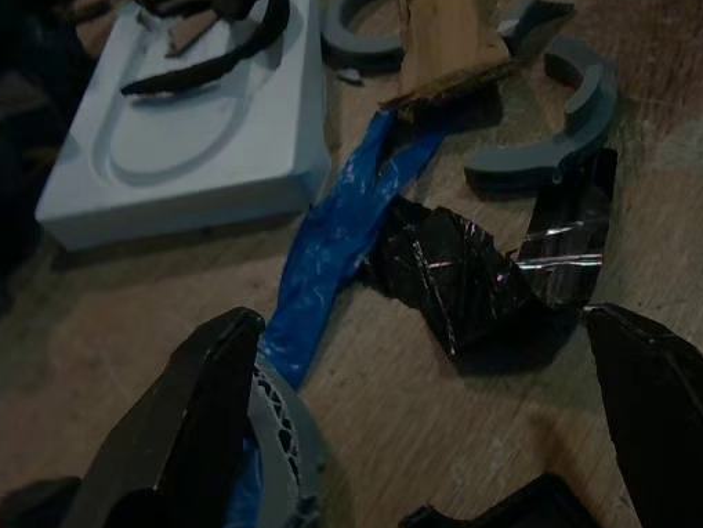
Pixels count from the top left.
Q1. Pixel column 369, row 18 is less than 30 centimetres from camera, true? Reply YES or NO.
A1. YES

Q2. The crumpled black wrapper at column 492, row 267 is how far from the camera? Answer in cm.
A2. 16.0 centimetres

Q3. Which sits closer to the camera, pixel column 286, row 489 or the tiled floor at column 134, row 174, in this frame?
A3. I can't answer that: there isn't a tiled floor in the photo.

